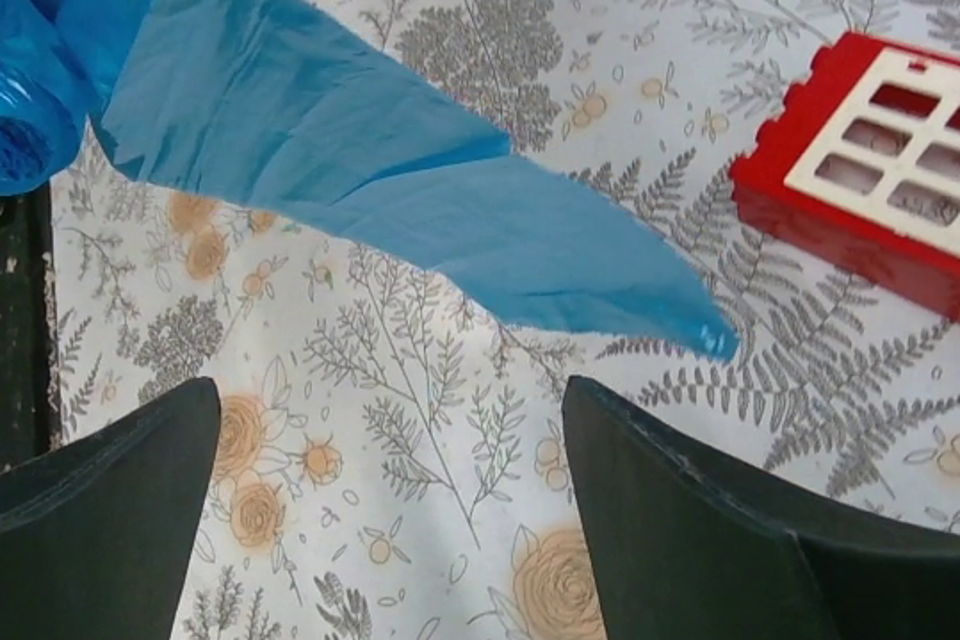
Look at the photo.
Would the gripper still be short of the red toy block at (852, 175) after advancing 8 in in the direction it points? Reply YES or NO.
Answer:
NO
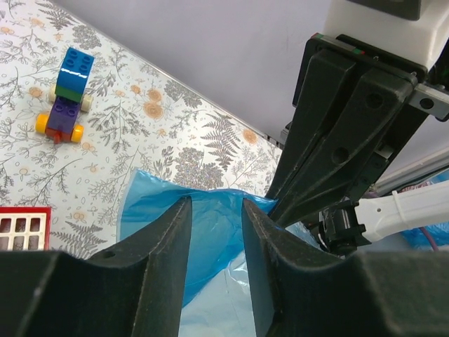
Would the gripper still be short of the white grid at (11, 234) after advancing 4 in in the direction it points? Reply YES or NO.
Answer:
NO
